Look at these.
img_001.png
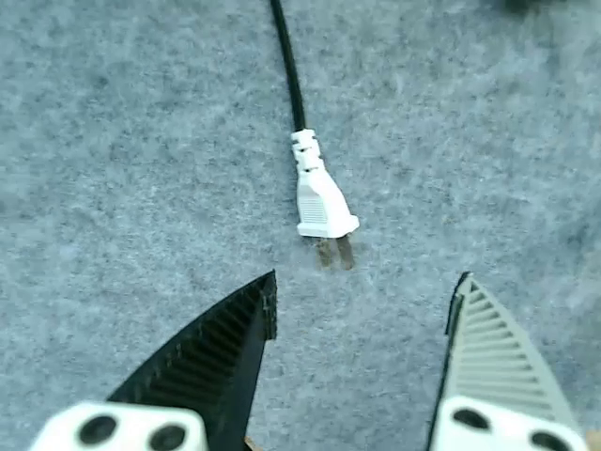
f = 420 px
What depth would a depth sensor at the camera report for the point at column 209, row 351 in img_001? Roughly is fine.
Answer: 0.10 metres.
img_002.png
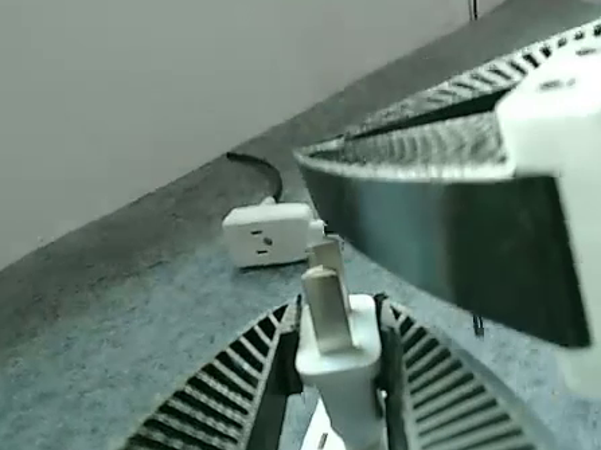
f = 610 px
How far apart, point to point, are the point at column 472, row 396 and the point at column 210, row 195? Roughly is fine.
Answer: About 0.41 metres apart.
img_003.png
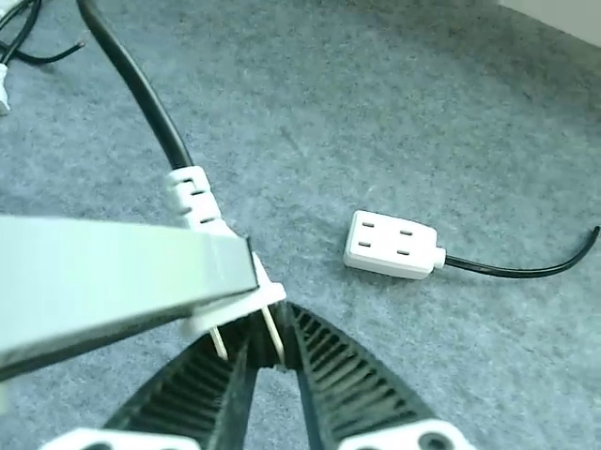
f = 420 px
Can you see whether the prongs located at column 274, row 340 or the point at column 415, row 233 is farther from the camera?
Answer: Looks like the point at column 415, row 233.
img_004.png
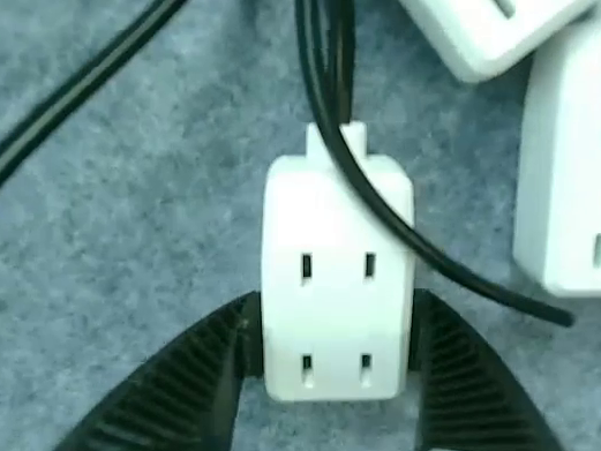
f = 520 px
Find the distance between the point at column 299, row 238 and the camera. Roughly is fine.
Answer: About 0.11 metres from the camera.
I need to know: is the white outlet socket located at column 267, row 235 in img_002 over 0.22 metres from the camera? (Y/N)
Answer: Y
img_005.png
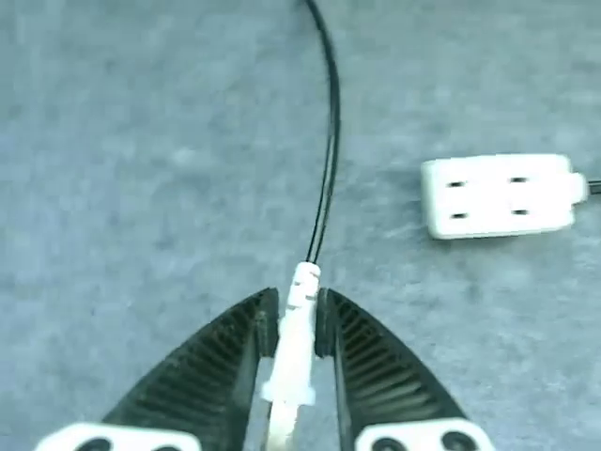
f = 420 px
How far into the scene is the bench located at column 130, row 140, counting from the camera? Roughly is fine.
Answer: 0.20 metres or so.
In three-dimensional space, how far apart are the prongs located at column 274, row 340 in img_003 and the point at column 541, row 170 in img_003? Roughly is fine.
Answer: approx 0.28 metres
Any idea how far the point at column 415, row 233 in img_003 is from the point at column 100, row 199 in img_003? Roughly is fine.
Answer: They're about 0.19 metres apart.
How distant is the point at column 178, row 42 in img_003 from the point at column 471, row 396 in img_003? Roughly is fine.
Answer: Best guess: 0.32 metres.
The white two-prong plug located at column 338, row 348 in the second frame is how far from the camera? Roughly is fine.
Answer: About 0.11 metres from the camera.
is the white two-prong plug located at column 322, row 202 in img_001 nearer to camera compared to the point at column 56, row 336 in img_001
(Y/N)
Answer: Y
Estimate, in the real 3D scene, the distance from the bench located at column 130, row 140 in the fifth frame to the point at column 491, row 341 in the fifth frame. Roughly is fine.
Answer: I get 0.19 metres.
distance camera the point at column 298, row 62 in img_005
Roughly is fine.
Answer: Maybe 0.19 metres.
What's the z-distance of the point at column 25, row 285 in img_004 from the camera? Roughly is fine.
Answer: 0.13 metres, roughly.
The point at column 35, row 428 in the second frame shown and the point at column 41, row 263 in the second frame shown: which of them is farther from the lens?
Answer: The point at column 41, row 263 in the second frame shown.
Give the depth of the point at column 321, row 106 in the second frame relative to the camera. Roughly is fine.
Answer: 0.58 metres from the camera.
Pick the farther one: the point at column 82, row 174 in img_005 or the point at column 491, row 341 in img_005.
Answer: Looks like the point at column 82, row 174 in img_005.
